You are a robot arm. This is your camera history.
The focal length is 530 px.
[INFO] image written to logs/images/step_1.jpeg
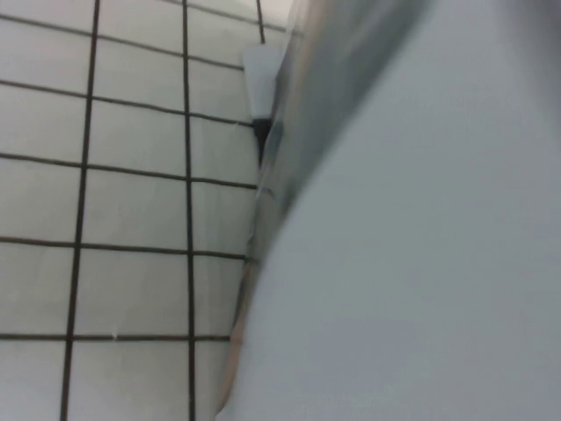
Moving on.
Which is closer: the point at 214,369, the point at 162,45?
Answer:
The point at 214,369.
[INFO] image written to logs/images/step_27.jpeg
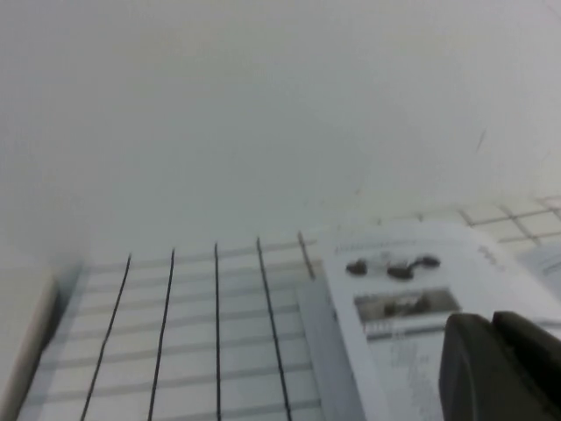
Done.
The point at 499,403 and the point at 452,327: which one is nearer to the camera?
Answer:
The point at 499,403.
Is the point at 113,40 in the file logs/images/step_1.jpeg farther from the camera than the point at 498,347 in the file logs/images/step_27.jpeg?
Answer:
Yes.
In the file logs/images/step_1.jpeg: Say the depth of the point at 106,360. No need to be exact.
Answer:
23 cm.
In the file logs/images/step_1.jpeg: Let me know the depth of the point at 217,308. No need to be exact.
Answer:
26 cm.
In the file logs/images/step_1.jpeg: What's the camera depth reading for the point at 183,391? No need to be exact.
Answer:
24 cm.
